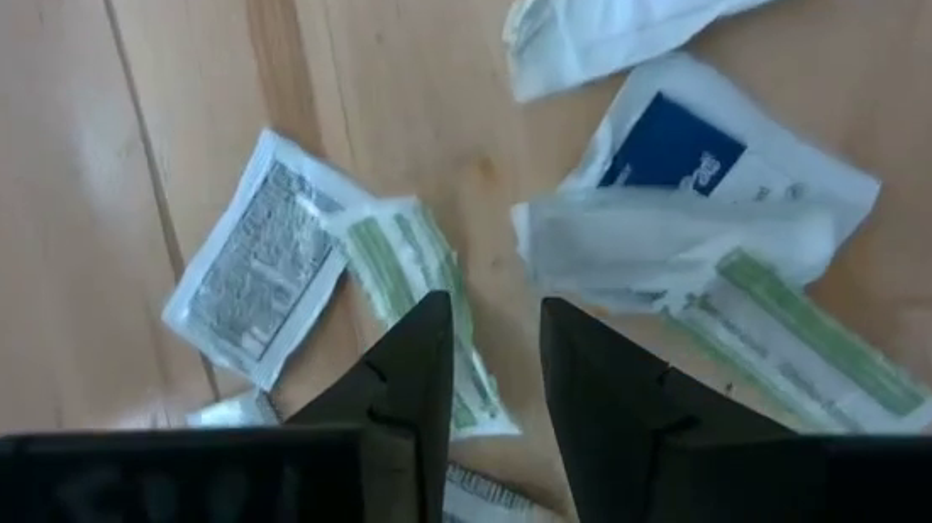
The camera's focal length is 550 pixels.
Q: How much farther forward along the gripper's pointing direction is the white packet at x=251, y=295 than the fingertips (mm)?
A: 18 millimetres
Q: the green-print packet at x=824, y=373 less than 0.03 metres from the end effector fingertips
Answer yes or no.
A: no
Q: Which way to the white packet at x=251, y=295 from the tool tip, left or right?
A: left
